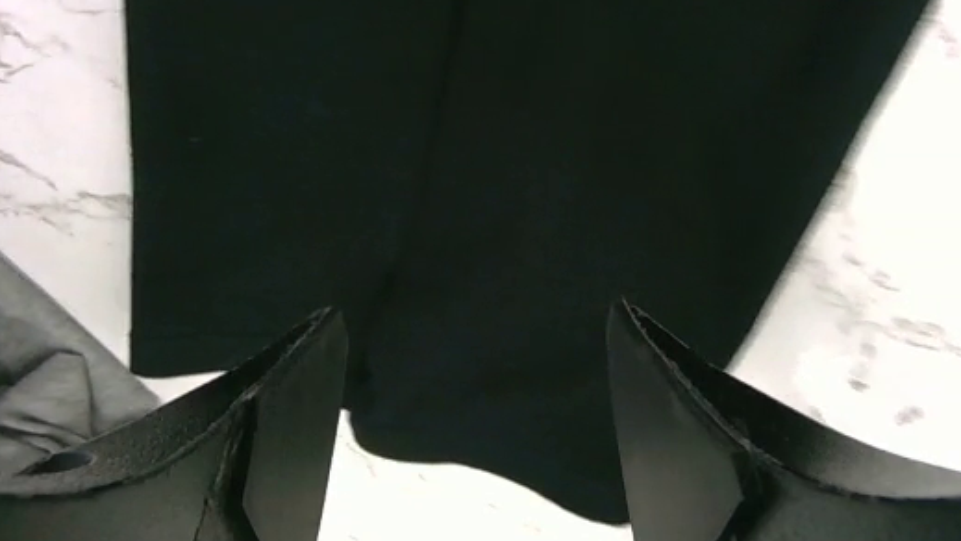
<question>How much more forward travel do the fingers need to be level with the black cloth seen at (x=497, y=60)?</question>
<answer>~10.2cm.</answer>
